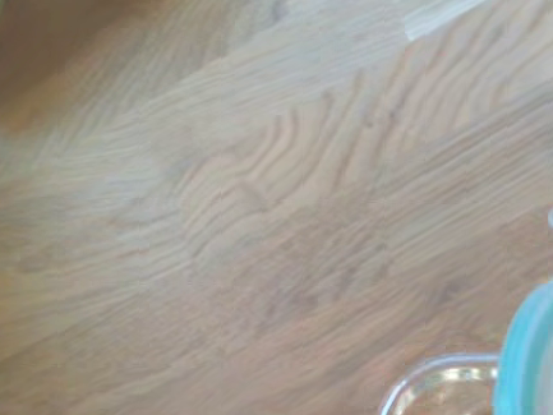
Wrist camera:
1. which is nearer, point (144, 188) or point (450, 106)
Point (450, 106).
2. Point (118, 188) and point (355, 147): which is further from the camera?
Point (118, 188).
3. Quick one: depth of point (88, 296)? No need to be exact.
Approximately 43 centimeters.
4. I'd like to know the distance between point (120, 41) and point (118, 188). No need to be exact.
Approximately 9 centimeters.
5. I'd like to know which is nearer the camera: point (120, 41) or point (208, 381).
Point (208, 381).
